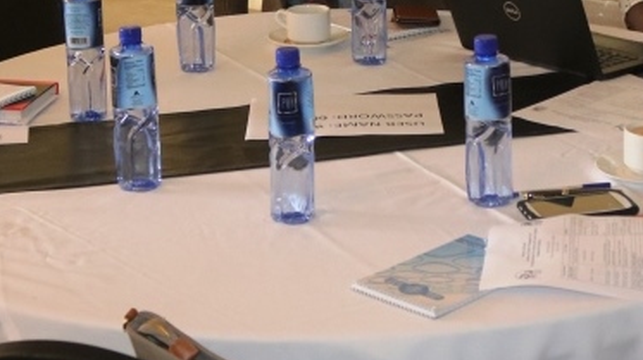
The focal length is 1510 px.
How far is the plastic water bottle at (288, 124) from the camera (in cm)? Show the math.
Edges: (292, 46), (292, 224)
Physical size ≈ 23.1 cm
Apparent size = 224 - 46 = 178 px
Depth = focal length · physical size / apparent size = 1510 · 23.1 / 178 = 196.0 cm
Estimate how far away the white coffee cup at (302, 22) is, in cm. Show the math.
Edges: (279, 23), (331, 23)
Physical size ≈ 9.9 cm
Apparent size = 331 - 279 = 52 px
Depth = focal length · physical size / apparent size = 1510 · 9.9 / 52 = 287.5 cm
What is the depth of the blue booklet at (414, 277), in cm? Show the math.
Edges: (357, 291), (484, 237)
Physical size ≈ 15.8 cm
Apparent size = √((484 - 357)² + (291 - 237)²) = 138 px
Depth = focal length · physical size / apparent size = 1510 · 15.8 / 138 = 172.9 cm
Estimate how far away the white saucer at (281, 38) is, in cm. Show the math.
Edges: (268, 38), (349, 34)
Physical size ≈ 16.0 cm
Apparent size = √((349 - 268)² + (38 - 34)²) = 81 px
Depth = focal length · physical size / apparent size = 1510 · 16.0 / 81 = 298.3 cm
